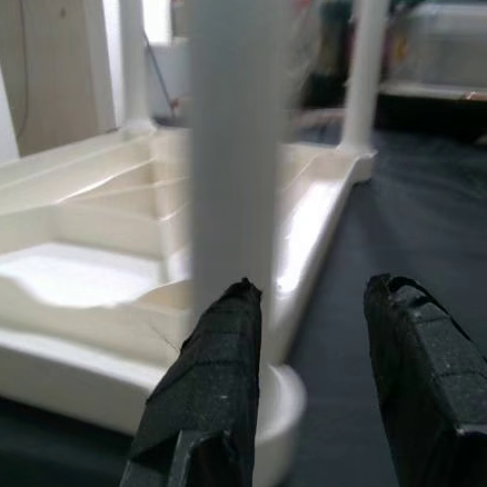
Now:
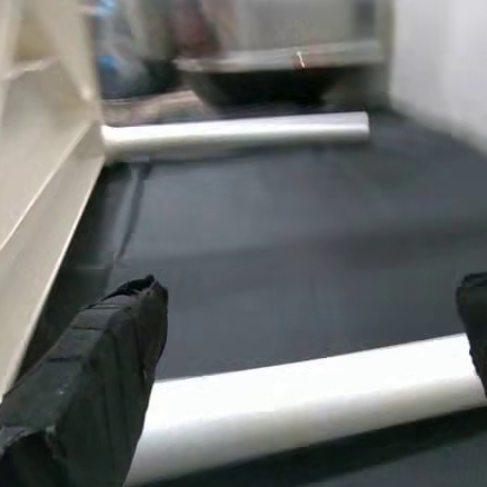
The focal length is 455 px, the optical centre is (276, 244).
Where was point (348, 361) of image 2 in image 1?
hidden
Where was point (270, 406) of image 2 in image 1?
hidden
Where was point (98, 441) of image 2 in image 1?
on the gripper
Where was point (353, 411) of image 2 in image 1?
hidden
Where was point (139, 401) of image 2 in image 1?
on the gripper
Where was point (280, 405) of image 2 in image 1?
hidden
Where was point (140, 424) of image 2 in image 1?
on the gripper
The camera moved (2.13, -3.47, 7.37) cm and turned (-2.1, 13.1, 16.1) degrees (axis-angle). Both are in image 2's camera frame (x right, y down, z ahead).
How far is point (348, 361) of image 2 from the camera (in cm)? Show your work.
Same point in image 1: hidden, so can't triangulate
Depth by eye ~ 22.9 cm
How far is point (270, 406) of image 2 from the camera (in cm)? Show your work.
Same point in image 1: hidden, so can't triangulate
Depth by eye ~ 20.7 cm
